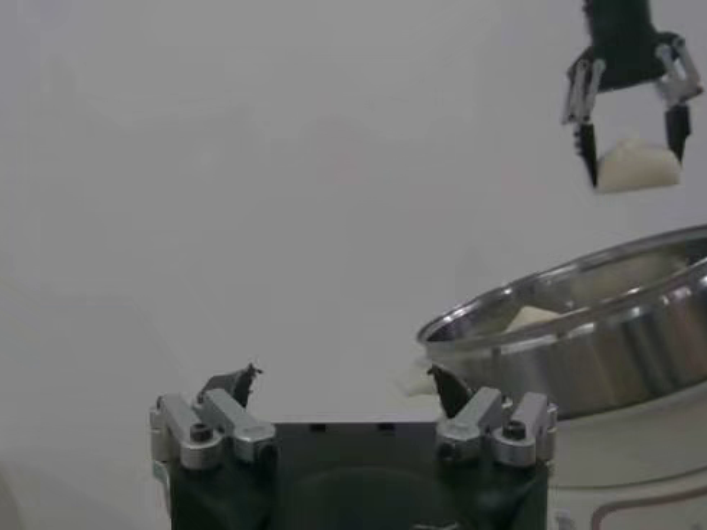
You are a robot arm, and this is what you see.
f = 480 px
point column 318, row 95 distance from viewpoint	747 mm
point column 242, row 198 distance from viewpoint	723 mm
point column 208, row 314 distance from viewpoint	709 mm
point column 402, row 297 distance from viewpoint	753 mm
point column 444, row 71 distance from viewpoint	778 mm
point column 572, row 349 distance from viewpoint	333 mm
